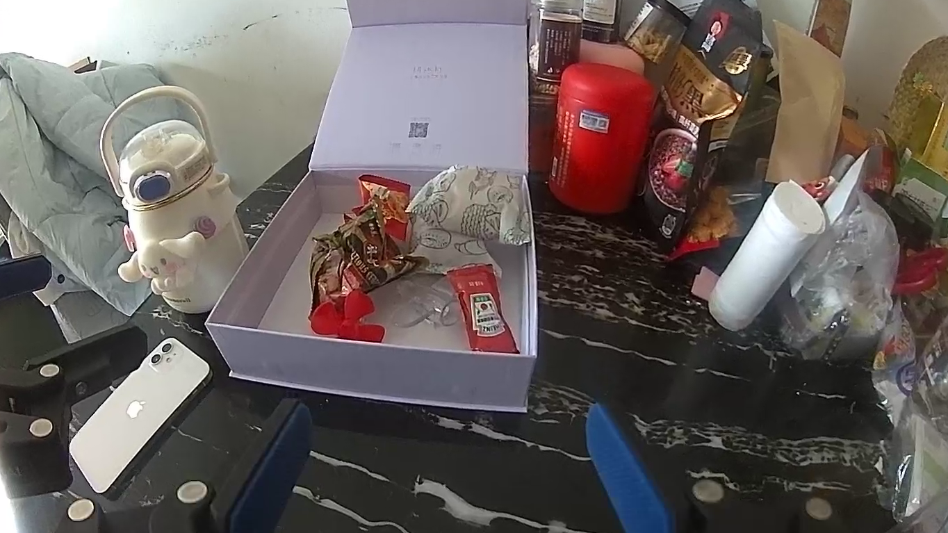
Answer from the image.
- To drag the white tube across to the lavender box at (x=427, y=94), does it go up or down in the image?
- Up.
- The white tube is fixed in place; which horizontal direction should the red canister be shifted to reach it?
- Right.
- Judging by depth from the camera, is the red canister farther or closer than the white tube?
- Farther.
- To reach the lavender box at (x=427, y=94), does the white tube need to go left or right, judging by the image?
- Left.
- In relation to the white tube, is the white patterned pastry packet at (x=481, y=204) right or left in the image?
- Left.
